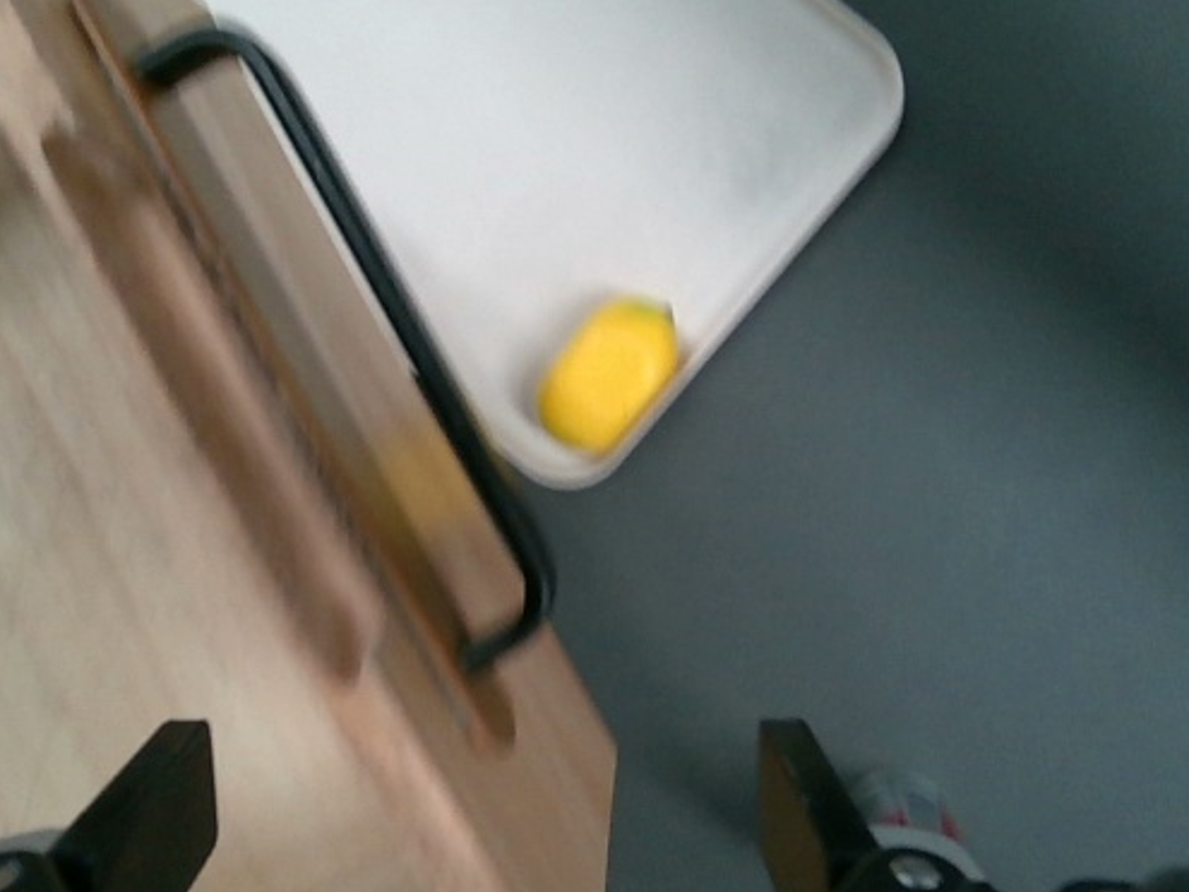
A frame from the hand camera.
- What depth direction, closer to the camera or farther from it, takes the lemon located at (616, 364) to the handle located at (200, 46)?
- closer
- With the handle located at (200, 46) as the goal, is the required motion of the lemon located at (616, 364) to the left or to the right in the image?
- left
- Does the lemon located at (616, 364) have a width larger than 10 centimetres?
- no
